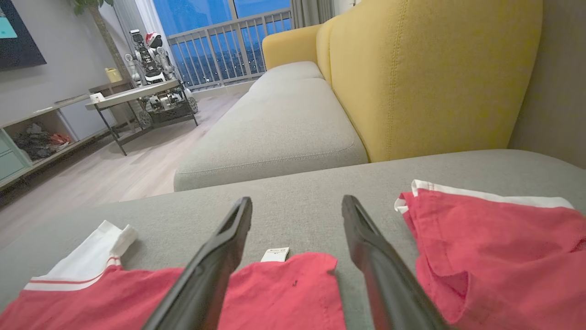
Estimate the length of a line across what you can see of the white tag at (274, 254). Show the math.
Physical size ≈ 3.1 cm
Edge pixels: (263, 254), (289, 254)
Apparent size = 289 - 263 = 26 px
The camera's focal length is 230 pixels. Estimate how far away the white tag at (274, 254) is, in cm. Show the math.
Distance from the camera = focal length × physical size / apparent size = 230 × 3.1 / 26 = 27.4 cm
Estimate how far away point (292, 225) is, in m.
0.301
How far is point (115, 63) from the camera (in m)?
2.660
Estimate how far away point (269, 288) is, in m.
0.218
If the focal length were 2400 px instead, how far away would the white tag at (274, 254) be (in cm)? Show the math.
Distance from the camera = focal length × physical size / apparent size = 2400 × 3.1 / 26 = 286.2 cm
